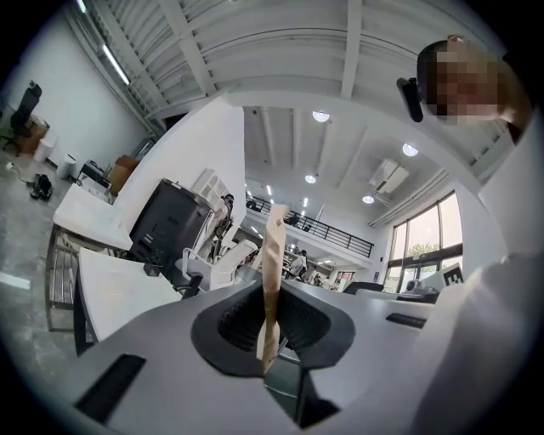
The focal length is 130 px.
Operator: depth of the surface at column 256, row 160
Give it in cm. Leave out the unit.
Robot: 754.0
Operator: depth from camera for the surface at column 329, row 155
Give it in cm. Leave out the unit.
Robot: 538.2
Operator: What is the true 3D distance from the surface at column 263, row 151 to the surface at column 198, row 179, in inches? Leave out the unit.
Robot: 214.8
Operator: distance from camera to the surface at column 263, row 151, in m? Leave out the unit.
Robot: 6.880
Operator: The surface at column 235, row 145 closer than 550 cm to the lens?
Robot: yes
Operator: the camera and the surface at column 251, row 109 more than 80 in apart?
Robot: yes
